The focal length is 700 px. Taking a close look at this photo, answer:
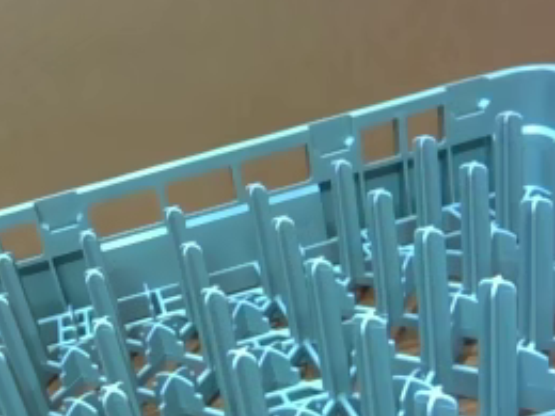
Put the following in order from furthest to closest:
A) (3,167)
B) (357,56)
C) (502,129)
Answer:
(357,56), (3,167), (502,129)

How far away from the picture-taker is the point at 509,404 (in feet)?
1.051

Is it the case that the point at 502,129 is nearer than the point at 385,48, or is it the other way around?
the point at 502,129

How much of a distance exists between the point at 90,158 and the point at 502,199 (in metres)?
0.315

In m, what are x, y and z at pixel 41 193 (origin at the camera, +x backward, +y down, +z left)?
(-0.581, -0.014, 0.205)

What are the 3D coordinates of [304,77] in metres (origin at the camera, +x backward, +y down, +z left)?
(-0.606, -0.107, -0.018)

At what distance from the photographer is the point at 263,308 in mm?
448

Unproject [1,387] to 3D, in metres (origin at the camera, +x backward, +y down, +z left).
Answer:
(-0.297, 0.083, 0.126)

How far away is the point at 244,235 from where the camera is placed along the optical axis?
46.5 centimetres

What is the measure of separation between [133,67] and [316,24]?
151mm

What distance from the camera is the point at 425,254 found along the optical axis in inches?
13.81

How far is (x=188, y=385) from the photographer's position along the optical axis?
359 millimetres

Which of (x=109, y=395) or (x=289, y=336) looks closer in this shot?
(x=109, y=395)

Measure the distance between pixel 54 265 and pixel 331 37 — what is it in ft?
0.985

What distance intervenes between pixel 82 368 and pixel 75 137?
0.239 meters

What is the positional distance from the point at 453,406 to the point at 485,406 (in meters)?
0.071

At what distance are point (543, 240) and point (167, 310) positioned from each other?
218mm

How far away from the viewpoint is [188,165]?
0.452 meters

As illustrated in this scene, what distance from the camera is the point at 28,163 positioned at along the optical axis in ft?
1.866

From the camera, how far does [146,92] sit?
574 millimetres

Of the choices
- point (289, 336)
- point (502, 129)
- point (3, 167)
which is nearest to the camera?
point (289, 336)

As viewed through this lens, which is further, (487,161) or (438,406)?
(487,161)

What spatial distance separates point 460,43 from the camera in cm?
63.1
